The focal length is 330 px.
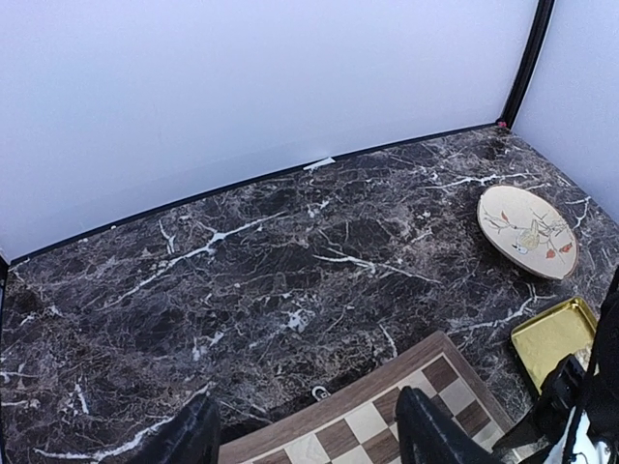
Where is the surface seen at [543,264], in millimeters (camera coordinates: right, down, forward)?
(362, 47, 406)

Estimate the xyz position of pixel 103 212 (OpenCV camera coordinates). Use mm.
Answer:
(-306, -33, 453)

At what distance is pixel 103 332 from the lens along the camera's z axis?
0.339 m

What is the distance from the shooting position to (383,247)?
0.439 metres

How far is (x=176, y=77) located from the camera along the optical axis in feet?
1.239

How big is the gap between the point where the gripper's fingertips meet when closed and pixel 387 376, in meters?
0.237

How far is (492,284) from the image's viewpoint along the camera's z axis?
15.70 inches

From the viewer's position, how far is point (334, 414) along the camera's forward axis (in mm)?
273

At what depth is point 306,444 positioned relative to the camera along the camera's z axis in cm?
25.3

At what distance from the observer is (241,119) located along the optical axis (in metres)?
0.466

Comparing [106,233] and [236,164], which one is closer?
[106,233]

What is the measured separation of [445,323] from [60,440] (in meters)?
0.464

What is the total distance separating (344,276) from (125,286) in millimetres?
281

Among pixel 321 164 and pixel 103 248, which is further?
pixel 321 164

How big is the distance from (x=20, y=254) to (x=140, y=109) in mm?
321

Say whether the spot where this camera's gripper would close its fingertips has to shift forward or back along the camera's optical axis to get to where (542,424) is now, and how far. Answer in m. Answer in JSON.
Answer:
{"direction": "forward", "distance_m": 0.077}

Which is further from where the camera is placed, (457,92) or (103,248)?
(457,92)

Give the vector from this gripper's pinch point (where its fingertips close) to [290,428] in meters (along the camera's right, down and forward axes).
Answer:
(-0.012, 0.121, 0.170)

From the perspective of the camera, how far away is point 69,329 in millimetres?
335

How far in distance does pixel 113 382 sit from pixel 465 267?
1.521 feet

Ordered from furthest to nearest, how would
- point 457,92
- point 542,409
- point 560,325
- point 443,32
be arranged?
point 457,92
point 443,32
point 560,325
point 542,409

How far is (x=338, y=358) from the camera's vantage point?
0.335 meters

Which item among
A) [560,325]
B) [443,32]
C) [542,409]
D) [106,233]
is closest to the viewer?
[542,409]

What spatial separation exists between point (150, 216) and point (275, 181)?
0.669ft

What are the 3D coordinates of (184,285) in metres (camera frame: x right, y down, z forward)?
(-0.145, 0.065, 0.391)

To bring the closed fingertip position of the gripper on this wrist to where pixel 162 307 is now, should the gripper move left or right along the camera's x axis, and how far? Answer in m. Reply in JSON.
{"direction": "left", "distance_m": 0.169}

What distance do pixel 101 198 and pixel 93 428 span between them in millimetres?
322
